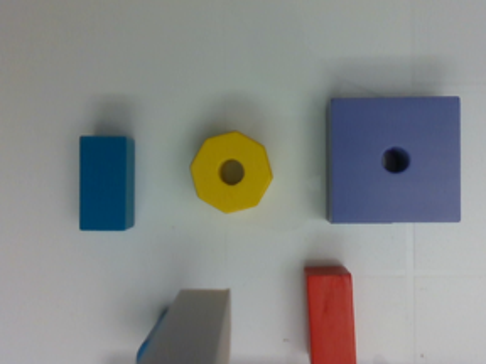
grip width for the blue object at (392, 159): 80 millimeters.
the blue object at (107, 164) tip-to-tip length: 59 millimeters.
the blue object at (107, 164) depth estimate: 329 millimeters.
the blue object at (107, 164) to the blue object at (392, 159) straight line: 184 millimeters.
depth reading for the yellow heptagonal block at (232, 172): 347 millimeters.
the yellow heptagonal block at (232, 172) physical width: 47 millimeters.
